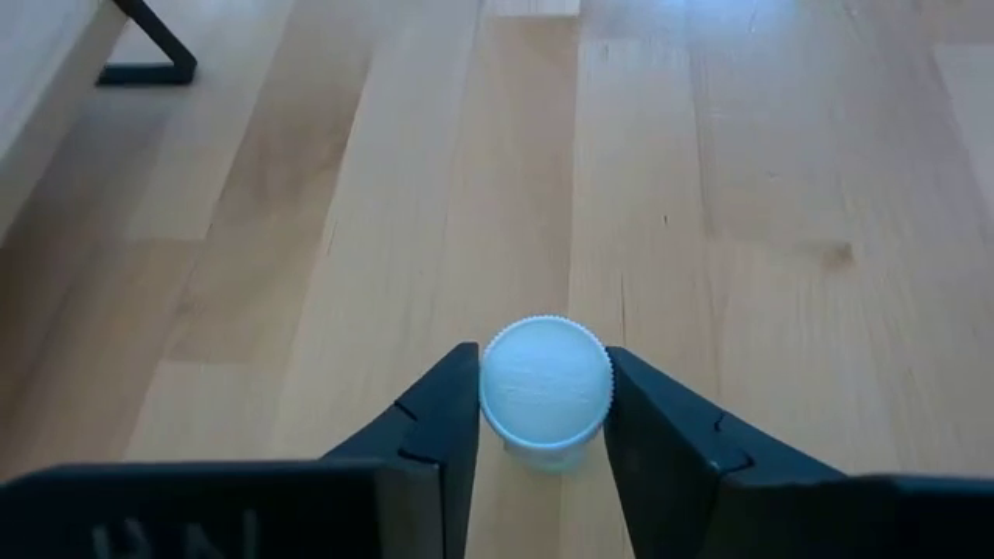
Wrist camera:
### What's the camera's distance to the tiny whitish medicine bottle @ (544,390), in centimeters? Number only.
9.6

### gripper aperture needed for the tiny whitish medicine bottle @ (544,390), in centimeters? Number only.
2.7

